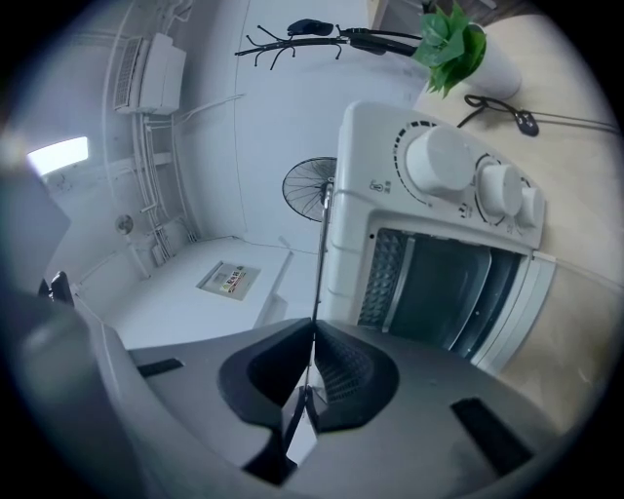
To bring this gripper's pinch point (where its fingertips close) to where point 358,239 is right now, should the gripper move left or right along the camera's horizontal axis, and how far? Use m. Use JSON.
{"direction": "right", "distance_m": 0.035}

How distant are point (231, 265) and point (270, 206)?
0.86m

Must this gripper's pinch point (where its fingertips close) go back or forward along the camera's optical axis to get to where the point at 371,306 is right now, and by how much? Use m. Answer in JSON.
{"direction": "forward", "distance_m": 0.257}

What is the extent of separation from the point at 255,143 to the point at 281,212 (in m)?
0.85

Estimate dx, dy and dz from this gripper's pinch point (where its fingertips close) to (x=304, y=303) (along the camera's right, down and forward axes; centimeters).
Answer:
(-6.5, 52.0, 122.7)

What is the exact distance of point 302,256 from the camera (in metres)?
1.84

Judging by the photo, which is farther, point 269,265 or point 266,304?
point 269,265

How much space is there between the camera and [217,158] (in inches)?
58.31

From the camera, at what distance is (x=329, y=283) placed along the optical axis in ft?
0.32

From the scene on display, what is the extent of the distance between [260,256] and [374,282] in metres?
1.60

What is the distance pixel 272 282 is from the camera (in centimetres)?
139.2

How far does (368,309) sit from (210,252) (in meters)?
2.07

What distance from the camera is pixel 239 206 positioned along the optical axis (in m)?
1.77

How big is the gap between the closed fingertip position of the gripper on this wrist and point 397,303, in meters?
0.34

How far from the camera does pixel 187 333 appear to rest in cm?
82.0

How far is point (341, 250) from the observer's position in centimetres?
8.9

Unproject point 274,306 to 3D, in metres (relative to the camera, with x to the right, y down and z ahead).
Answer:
(-0.365, 0.611, 1.331)

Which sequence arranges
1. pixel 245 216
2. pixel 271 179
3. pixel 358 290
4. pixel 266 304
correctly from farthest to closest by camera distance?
pixel 245 216 > pixel 271 179 > pixel 266 304 > pixel 358 290

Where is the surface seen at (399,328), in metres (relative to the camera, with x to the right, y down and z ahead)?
(0.239, 0.235, 0.335)

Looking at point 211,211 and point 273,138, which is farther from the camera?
point 211,211

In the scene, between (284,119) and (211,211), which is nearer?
(284,119)

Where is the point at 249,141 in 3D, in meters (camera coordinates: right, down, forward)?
(-0.701, -1.130, 1.366)

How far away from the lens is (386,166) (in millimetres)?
74

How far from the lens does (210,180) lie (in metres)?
1.63

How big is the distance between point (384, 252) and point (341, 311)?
10.30 inches

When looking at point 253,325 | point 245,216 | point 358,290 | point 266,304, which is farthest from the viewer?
point 245,216

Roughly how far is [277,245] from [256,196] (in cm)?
68.6
